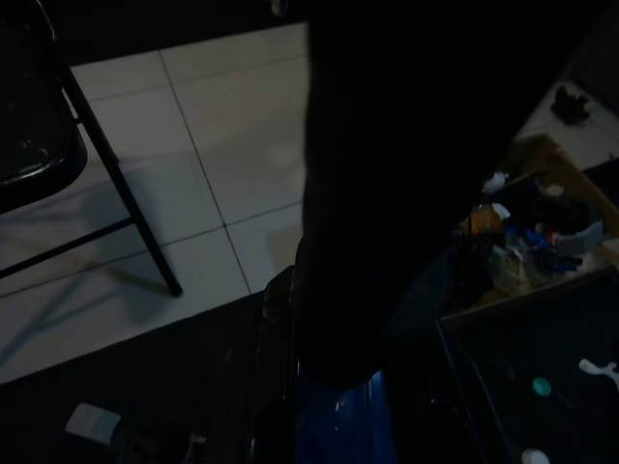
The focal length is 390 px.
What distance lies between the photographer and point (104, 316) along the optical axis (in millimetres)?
846

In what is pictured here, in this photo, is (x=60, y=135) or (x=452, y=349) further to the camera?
(x=60, y=135)

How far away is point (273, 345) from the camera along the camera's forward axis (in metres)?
0.073

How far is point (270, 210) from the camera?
101.0cm

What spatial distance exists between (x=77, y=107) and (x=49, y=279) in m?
0.426

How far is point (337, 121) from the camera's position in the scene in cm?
7.2

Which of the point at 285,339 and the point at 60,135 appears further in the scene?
the point at 60,135

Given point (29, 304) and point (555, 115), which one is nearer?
point (29, 304)

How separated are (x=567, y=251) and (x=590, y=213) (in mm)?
89

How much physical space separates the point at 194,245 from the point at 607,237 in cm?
88.3

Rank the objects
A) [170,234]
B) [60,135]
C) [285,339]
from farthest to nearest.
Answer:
[170,234] → [60,135] → [285,339]

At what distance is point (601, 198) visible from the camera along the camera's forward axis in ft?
2.377

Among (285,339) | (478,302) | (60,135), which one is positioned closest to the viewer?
(285,339)

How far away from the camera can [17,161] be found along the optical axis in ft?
1.692

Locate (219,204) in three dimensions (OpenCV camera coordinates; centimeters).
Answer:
(-23.7, -7.8, 100.5)

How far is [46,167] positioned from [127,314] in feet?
1.429

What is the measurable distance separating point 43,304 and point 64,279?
6.8 cm

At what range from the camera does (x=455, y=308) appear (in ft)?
2.283

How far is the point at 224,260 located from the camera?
929 mm

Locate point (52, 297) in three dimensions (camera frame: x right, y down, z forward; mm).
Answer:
(-585, 144, 858)

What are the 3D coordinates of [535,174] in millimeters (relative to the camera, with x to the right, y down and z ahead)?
(493, -130, 819)

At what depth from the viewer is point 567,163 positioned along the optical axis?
77.8 centimetres

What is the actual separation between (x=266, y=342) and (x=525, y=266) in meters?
0.798
